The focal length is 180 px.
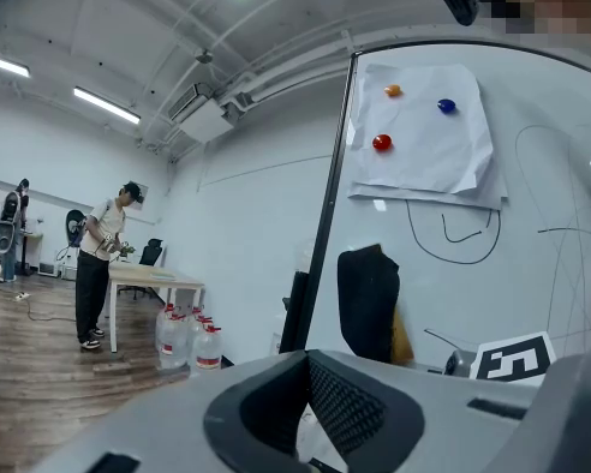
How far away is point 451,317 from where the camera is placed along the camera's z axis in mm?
153

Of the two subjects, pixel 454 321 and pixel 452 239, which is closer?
pixel 454 321

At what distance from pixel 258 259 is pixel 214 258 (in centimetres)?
73.0

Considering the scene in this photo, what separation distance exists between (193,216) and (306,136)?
6.425ft

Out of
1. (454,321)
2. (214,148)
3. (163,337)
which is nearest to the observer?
(454,321)

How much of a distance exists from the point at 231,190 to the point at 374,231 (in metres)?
2.17

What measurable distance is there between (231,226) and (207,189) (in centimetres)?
102.0

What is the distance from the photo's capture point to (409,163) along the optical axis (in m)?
0.23

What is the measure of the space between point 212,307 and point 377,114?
6.936ft

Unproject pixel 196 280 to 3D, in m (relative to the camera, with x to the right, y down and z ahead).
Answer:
(-1.259, 0.527, 2.088)

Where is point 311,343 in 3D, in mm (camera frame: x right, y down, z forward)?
(23, 158, 236)

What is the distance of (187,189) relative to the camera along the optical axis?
2999 mm

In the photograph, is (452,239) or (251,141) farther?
(251,141)

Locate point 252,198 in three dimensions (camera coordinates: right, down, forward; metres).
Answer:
(-0.438, -0.395, 1.853)

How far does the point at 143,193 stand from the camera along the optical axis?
330.0cm

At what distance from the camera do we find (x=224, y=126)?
95.12 inches

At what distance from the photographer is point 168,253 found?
112.55 inches

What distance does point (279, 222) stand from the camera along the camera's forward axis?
1561 millimetres

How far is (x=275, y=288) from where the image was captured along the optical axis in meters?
1.40

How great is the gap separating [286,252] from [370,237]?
1.22m

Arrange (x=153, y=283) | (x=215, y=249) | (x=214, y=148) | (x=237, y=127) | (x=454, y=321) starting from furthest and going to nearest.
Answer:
1. (x=214, y=148)
2. (x=237, y=127)
3. (x=215, y=249)
4. (x=153, y=283)
5. (x=454, y=321)

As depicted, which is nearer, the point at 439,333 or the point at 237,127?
the point at 439,333

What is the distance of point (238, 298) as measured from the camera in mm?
1605
